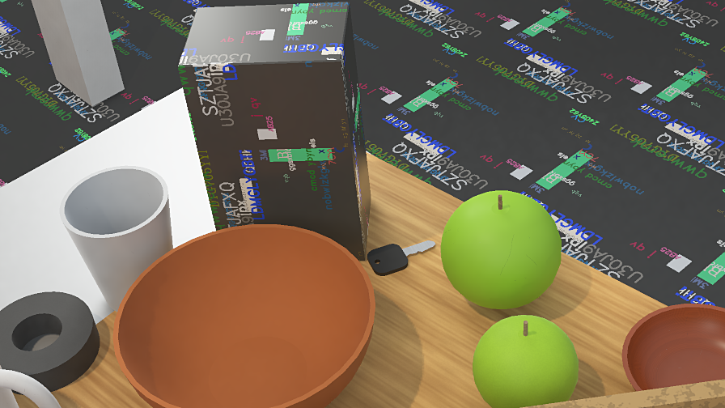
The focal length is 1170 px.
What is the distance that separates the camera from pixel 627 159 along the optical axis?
2.086 meters

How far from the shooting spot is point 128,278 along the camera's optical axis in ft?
2.425

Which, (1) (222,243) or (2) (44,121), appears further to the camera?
(2) (44,121)

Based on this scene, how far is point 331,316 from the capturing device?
0.727m

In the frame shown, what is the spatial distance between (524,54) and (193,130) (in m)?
1.709

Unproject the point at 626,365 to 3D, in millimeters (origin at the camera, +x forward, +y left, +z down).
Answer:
(672, -152, 93)

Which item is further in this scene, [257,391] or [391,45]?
[391,45]

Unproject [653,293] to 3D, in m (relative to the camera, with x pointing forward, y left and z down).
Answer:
(1.837, -0.457, 0.141)

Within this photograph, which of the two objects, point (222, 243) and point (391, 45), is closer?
point (222, 243)

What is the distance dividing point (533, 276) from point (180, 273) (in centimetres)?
21.9

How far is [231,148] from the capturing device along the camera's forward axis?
0.729 m

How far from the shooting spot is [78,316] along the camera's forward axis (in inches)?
29.33

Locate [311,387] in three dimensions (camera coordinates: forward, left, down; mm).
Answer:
(702, 31, 110)

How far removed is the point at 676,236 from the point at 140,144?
1234 millimetres

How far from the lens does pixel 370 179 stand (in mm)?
851

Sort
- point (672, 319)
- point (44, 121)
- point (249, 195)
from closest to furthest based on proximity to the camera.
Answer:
point (672, 319)
point (249, 195)
point (44, 121)

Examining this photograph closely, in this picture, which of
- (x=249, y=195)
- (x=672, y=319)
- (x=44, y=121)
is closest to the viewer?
(x=672, y=319)

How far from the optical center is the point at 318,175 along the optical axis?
739 mm

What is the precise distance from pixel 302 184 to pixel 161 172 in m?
0.177

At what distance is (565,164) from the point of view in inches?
82.25

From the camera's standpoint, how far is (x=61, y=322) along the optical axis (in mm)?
746

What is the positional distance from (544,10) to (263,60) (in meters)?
1.865

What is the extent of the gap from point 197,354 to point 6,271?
0.174 meters
